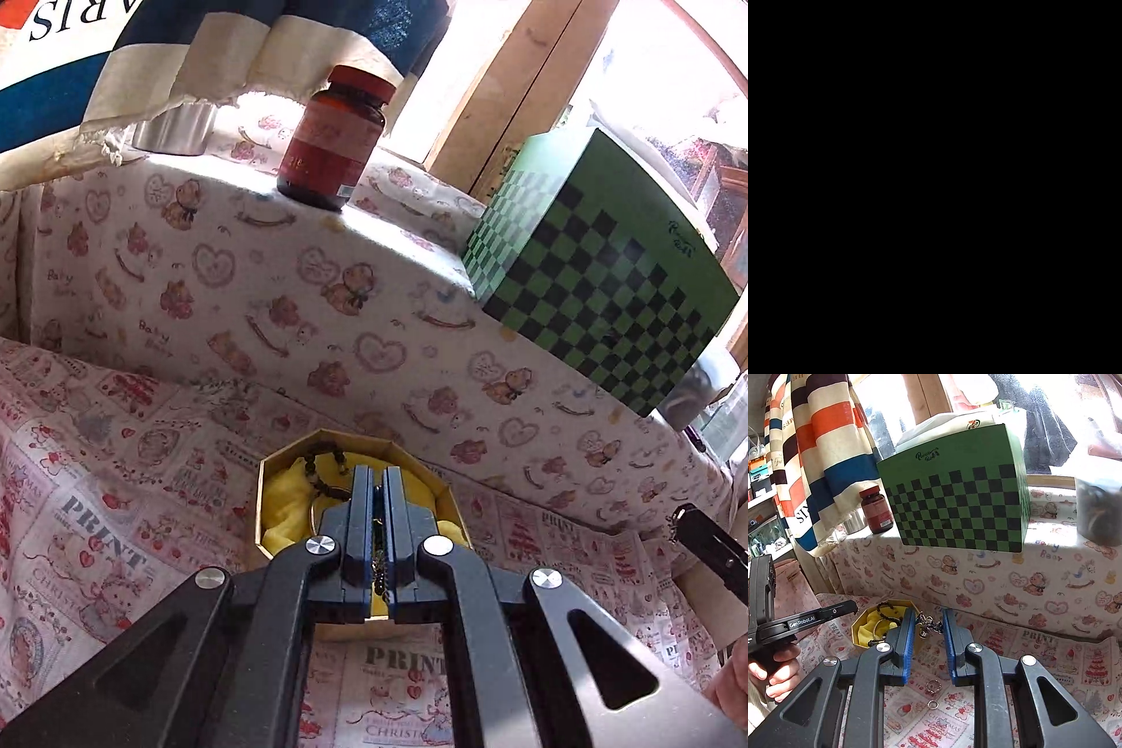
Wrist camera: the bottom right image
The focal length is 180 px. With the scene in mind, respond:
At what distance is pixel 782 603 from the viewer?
26.9 cm

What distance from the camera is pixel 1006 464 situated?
0.439ft

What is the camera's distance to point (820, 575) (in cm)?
122.7

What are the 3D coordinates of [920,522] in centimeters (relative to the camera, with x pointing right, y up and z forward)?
(-1.8, 5.0, 22.8)

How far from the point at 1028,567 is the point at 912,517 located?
0.536 feet

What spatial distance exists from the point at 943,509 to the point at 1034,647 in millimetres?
231

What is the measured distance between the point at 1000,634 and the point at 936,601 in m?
0.143

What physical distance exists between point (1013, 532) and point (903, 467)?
14.7cm

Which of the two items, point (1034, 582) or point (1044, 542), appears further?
point (1034, 582)

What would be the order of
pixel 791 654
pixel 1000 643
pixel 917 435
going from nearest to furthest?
pixel 791 654, pixel 917 435, pixel 1000 643

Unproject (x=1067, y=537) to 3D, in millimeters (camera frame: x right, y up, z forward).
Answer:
(167, 32, 176)

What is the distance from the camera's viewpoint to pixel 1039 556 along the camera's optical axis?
0.185 metres

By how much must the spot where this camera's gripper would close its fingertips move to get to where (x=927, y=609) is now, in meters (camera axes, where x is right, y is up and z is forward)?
(-0.012, -0.055, 0.212)

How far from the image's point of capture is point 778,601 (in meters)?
0.263

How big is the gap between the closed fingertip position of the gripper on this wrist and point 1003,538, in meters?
0.112

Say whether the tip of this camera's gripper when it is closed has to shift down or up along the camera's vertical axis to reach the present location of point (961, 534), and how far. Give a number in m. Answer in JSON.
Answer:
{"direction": "up", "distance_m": 0.072}

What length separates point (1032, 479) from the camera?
27.1cm

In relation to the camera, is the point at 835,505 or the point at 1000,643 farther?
the point at 835,505

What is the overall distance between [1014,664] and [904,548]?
0.882 ft

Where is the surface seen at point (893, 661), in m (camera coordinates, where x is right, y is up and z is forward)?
(-0.020, -0.048, 0.073)

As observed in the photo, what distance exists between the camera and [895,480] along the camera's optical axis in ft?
0.687

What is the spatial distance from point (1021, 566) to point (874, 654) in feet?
0.639

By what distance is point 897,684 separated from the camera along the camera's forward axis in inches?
2.57

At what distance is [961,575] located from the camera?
273 millimetres

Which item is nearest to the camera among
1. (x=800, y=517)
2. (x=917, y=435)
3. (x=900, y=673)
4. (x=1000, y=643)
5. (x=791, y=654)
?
(x=900, y=673)

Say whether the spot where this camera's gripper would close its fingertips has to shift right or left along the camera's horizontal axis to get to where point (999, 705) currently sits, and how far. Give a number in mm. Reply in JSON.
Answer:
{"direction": "right", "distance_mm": 26}

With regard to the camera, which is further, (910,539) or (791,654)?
(910,539)
